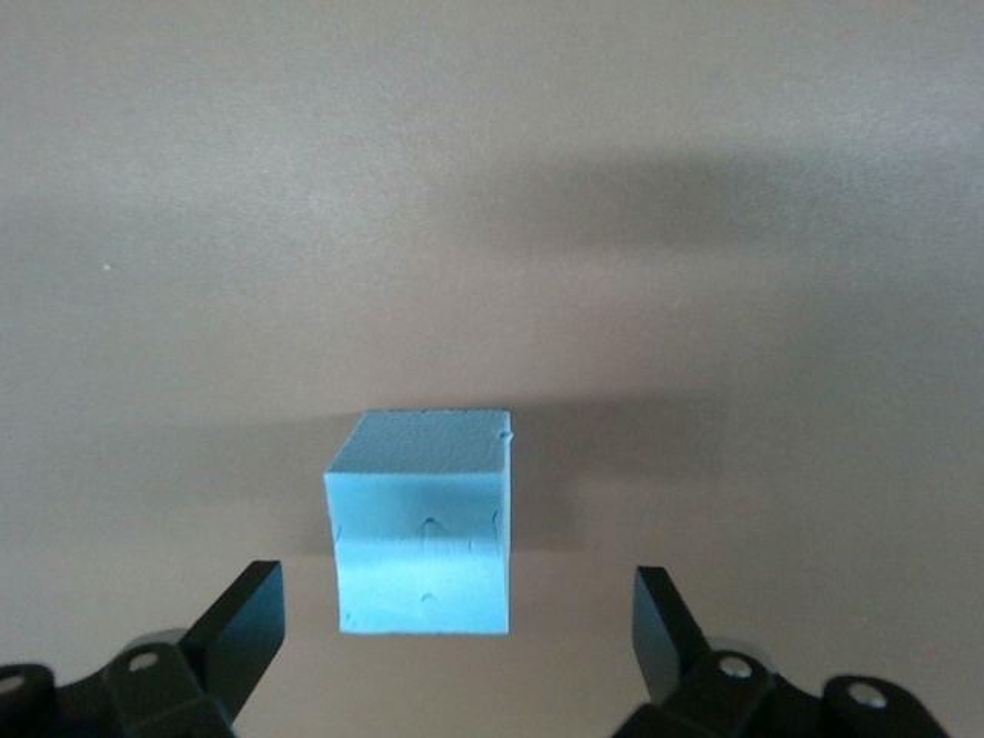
1. Before approaching the blue block located at (422, 521), how far must I move horizontally and vertically to be lined up? (Unit: meters)
Left 0.014 metres / up 0.013 metres.
2. Along the direction of approach, how far does the blue block located at (422, 521) lie ahead of the tips?
A: 0.088 metres
B: 0.040 metres
C: 0.059 metres
D: 0.027 metres
D: 0.027 metres
